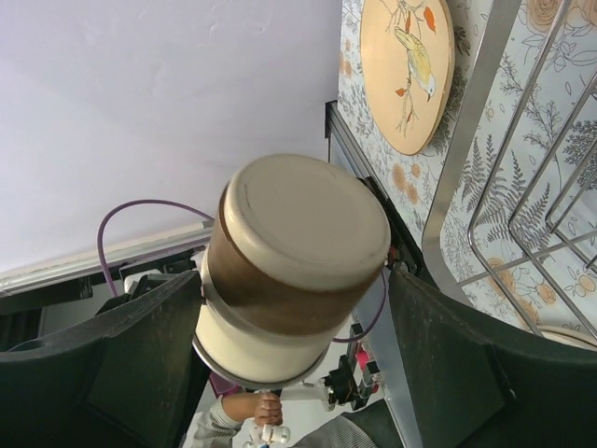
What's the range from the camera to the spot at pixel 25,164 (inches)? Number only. 27.0
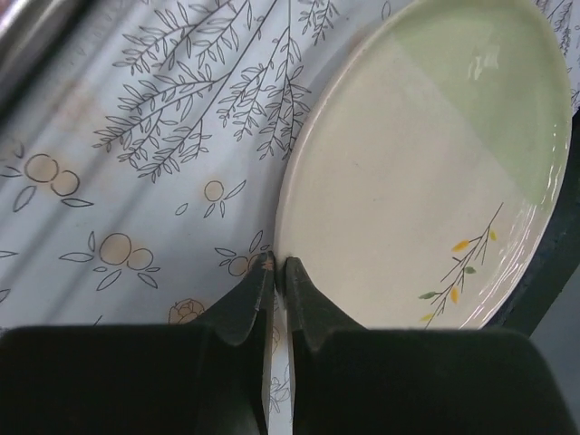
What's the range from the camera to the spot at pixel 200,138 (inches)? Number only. 5.3
